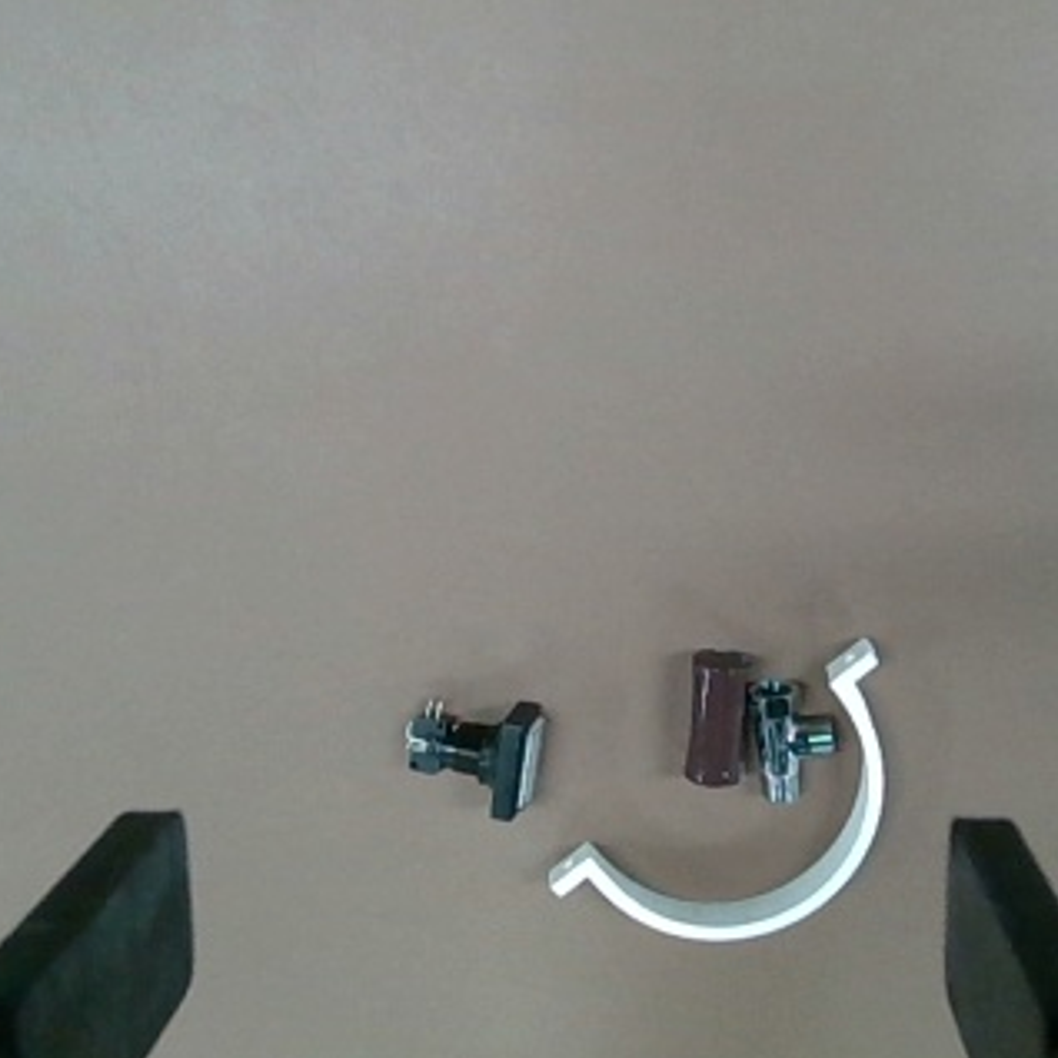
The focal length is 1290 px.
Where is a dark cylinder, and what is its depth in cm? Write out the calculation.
Location: (716, 670)
Edge pixels: (714, 787), (724, 654)
Size in pixels = sqrt((724 - 714)**2 + (787 - 654)**2) = 133 px
Actual size ~ 6.5 cm
Depth = focal length * actual size / size in pixels = 1290 * 6.5 / 133 = 63.0 cm
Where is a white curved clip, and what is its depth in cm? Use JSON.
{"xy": [687, 919], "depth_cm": 64.4}
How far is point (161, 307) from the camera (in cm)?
62.2
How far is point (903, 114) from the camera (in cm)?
61.3
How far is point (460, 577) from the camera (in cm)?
64.0
